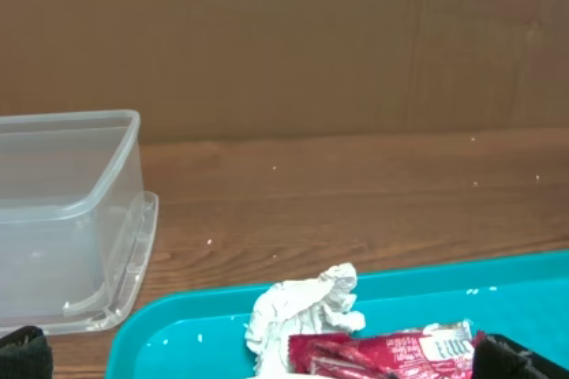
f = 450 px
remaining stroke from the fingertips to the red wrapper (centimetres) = 13
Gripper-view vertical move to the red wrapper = down
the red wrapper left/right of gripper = right
